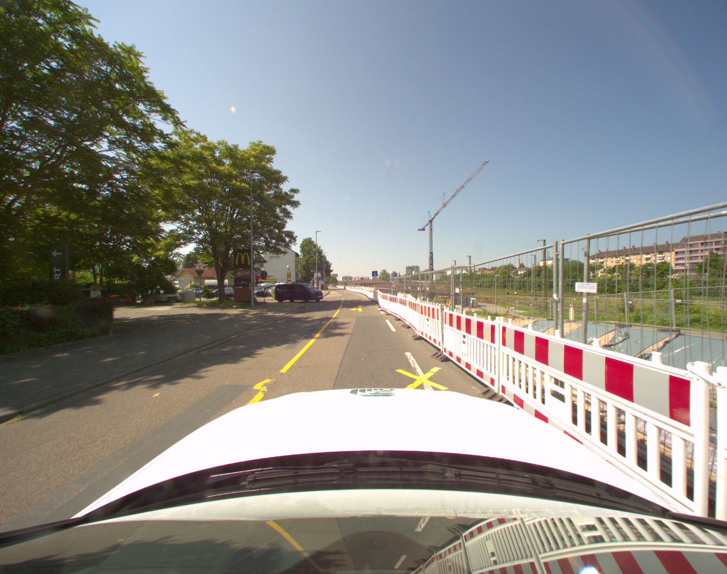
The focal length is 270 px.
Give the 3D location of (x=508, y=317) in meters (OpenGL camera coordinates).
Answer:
(15.80, -3.54, -30.63)

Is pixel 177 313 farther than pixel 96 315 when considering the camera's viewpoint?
Yes

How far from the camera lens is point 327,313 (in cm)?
1652

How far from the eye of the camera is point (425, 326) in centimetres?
720

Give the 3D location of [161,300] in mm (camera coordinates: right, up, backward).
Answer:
(-18856, -1333, -24800)

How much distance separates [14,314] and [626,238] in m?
11.0

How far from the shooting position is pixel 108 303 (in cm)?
852

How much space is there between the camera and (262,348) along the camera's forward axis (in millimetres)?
7115

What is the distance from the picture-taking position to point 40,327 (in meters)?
6.70

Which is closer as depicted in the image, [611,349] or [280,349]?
[280,349]

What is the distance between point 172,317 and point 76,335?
263 inches

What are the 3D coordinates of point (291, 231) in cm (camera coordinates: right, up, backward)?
(-714, 487, -2515)

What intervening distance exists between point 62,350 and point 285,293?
21673 mm

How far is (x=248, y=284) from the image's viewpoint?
2058 cm

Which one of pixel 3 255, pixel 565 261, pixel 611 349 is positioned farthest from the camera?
pixel 611 349

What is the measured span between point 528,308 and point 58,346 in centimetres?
6669

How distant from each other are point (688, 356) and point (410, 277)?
10.1m

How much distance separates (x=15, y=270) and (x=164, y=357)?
8.29 metres

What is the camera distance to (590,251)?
106 inches

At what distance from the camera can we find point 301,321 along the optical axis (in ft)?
41.9

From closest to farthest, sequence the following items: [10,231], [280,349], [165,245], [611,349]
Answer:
1. [280,349]
2. [10,231]
3. [611,349]
4. [165,245]

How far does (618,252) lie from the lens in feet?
7.68

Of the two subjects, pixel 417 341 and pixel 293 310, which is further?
pixel 293 310
